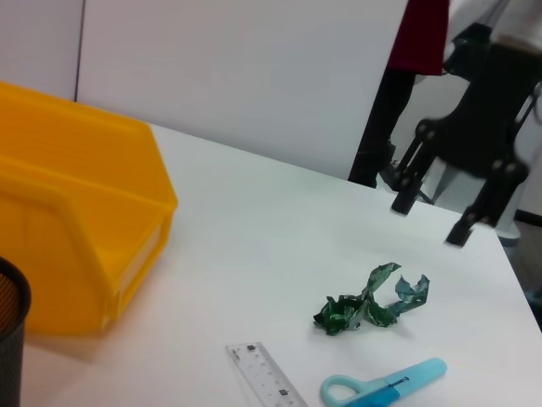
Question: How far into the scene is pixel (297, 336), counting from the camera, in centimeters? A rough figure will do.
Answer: 45 cm

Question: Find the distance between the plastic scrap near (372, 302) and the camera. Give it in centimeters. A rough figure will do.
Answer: 47 cm

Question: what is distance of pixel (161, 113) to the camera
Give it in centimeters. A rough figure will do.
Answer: 79 cm

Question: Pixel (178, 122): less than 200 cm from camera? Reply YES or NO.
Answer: YES

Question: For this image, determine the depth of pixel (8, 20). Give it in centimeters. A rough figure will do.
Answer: 68 cm

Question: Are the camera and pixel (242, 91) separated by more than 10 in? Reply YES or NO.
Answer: YES

